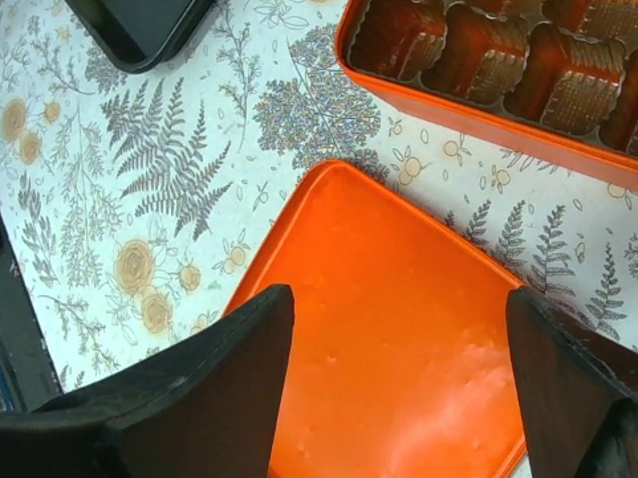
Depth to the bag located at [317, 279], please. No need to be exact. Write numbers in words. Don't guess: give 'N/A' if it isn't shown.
N/A
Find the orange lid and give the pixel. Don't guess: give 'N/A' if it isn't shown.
[391, 355]
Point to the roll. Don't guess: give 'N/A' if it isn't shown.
N/A
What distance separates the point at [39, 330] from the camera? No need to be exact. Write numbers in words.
four hundred ninety-four millimetres
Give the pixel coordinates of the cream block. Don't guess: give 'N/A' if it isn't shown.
N/A
